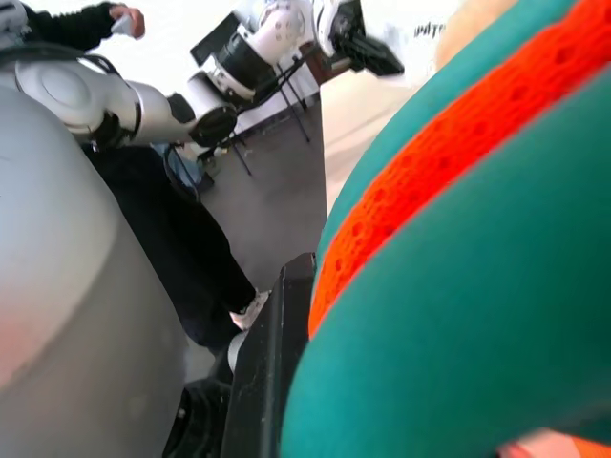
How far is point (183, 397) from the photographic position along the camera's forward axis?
29.5 centimetres

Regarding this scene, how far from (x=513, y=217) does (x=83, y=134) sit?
1.164 feet

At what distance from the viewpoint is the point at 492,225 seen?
0.166ft

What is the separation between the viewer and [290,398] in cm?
6.1

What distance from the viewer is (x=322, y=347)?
0.199 ft

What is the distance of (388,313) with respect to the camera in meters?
0.055

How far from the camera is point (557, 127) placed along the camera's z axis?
49 mm

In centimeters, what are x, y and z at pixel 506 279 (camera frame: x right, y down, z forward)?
(2.7, 0.7, 5.0)

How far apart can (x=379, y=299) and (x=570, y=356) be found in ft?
0.085

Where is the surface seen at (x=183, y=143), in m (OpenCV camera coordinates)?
(-0.135, -0.099, 0.433)

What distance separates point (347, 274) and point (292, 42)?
40.0 centimetres

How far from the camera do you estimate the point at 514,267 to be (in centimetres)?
4.9

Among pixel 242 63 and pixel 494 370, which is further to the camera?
pixel 242 63

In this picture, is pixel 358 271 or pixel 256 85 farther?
pixel 256 85

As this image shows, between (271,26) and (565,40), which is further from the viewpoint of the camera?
(271,26)

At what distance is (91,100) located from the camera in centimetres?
31.8

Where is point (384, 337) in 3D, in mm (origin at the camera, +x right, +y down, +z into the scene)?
(12, 16, 54)

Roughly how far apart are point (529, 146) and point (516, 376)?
3.1cm

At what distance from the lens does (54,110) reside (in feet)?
0.968

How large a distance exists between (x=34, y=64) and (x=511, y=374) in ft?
1.215
